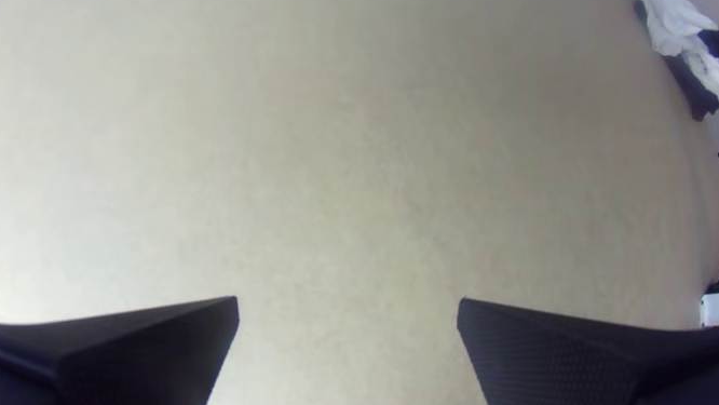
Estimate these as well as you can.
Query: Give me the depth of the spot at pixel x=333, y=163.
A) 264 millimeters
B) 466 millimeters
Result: A
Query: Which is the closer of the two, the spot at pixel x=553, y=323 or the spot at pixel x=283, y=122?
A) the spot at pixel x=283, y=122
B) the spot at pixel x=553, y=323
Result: B
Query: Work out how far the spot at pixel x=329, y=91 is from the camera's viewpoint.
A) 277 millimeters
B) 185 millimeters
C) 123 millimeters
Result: A
